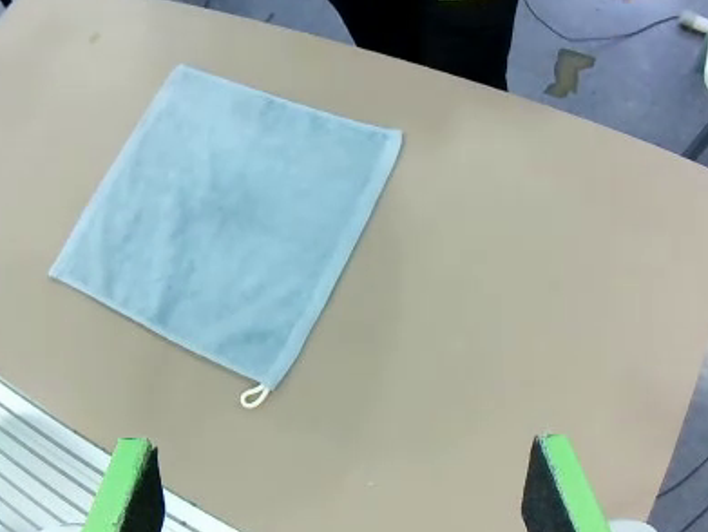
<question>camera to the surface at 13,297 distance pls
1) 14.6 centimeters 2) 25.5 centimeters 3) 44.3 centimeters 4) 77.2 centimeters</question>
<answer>4</answer>
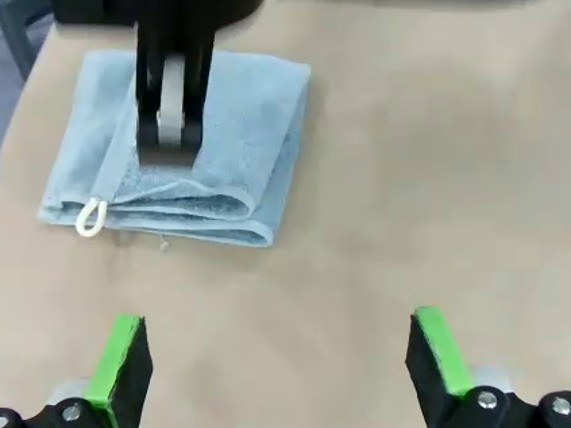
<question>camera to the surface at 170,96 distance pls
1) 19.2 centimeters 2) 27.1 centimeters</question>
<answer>1</answer>
